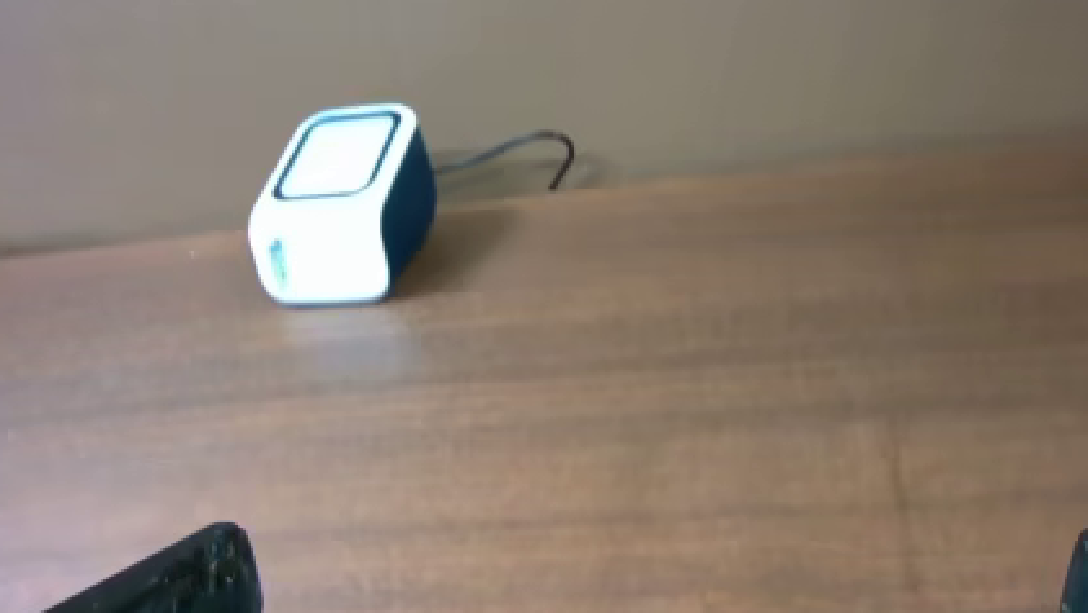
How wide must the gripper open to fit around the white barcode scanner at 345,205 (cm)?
11.1

